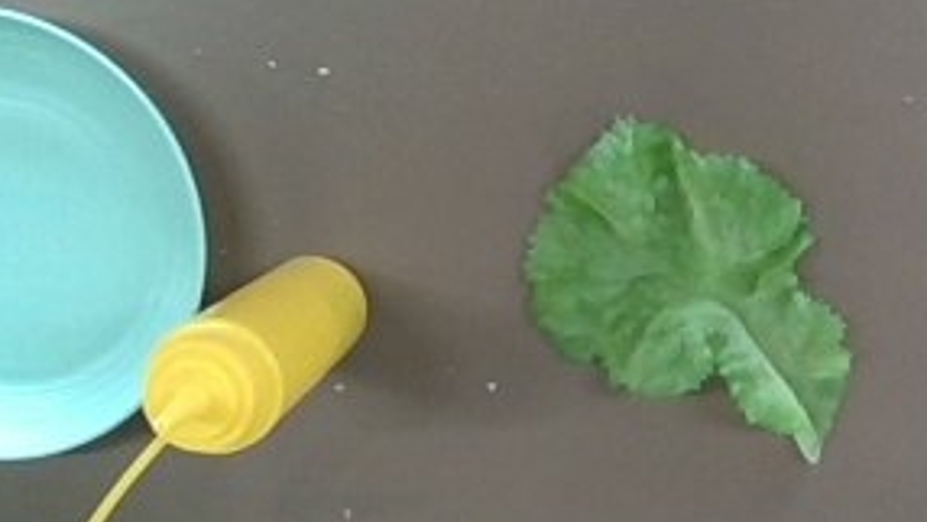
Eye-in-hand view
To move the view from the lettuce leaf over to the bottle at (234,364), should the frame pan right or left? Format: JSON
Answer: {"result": "left"}
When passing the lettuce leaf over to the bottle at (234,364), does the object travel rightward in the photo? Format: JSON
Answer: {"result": "no"}
